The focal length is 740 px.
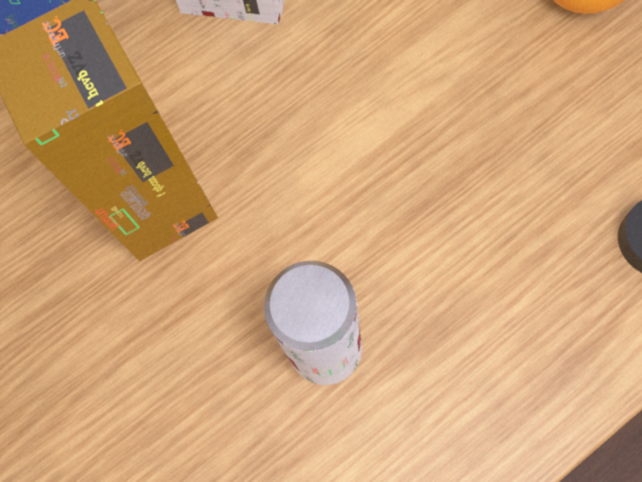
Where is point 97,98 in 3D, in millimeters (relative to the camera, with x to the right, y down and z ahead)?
(-119, -76, 395)

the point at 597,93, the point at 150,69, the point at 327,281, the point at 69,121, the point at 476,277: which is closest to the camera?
the point at 69,121

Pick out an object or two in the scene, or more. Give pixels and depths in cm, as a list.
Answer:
- box (97, 126): 40.9 cm
- can (315, 320): 41.4 cm

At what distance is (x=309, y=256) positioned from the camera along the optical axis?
1.867 feet

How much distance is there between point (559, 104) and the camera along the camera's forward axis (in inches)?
23.47

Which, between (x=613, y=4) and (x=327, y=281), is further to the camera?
(x=613, y=4)

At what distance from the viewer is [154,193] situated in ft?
1.646

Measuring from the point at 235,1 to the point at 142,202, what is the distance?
0.713 feet

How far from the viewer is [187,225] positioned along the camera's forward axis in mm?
567

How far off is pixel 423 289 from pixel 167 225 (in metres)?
0.197

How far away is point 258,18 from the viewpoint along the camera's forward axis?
0.639 m

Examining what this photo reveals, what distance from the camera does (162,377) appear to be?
0.546 metres

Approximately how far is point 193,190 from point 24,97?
0.497 feet

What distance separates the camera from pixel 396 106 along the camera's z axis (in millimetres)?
607

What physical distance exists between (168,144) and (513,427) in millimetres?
302

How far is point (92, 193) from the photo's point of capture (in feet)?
1.517

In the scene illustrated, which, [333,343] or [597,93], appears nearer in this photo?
[333,343]

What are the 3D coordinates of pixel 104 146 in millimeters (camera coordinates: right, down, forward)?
(-125, -55, 428)
